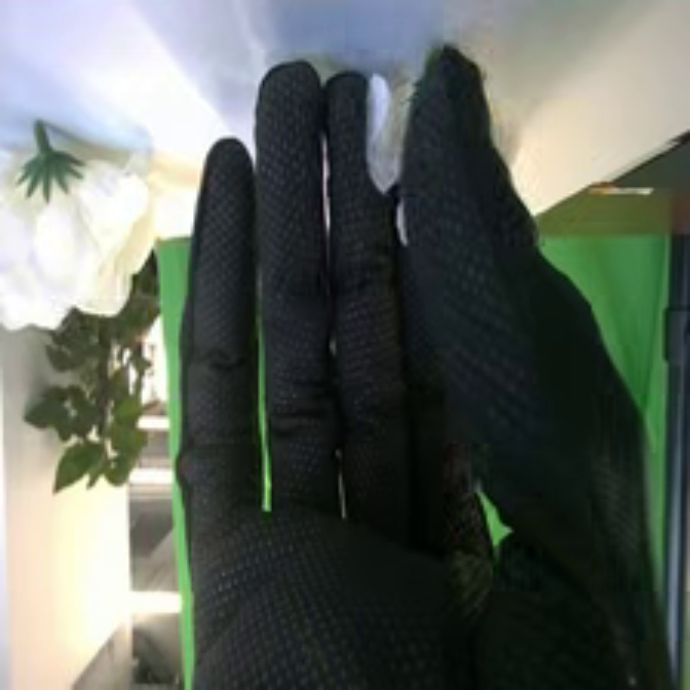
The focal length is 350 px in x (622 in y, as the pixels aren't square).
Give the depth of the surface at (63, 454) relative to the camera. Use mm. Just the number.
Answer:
2549
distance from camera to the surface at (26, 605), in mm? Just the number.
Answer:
2328
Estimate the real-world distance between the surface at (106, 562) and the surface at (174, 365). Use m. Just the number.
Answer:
2.500
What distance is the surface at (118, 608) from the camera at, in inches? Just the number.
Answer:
124.0
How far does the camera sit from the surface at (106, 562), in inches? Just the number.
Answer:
117.4
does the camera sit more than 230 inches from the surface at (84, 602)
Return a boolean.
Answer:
False
